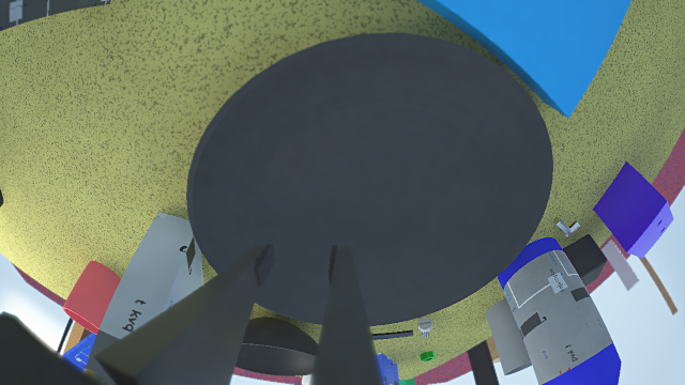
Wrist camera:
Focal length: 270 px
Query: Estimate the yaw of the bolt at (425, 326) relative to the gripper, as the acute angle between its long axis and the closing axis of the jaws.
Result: 77 degrees.
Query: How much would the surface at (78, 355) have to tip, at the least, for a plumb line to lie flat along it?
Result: 51 degrees.
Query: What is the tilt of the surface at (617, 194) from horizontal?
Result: 90 degrees.
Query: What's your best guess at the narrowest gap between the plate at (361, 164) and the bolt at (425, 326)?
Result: 0.04 m.
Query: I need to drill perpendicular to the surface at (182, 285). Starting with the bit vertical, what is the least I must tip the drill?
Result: 90 degrees.
